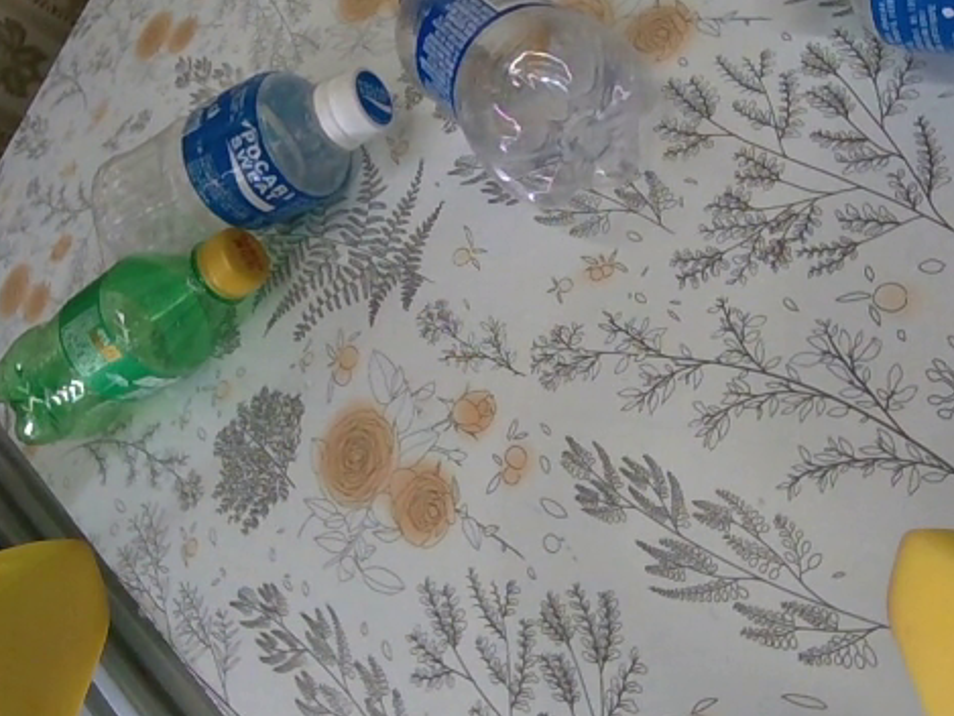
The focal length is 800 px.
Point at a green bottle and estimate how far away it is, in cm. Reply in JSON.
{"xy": [141, 328], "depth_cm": 35.3}
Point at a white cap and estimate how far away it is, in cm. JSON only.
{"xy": [352, 100], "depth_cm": 33.2}
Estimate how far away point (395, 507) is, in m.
0.298
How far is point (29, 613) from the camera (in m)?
0.079
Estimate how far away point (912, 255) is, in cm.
22.7
